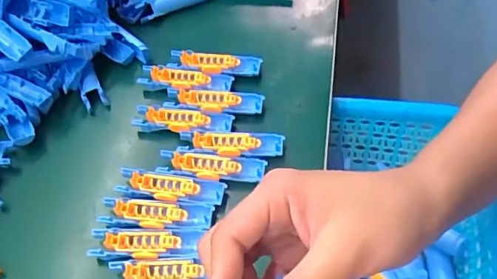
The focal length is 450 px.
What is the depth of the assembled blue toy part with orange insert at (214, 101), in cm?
35.2
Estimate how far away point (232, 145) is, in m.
0.326
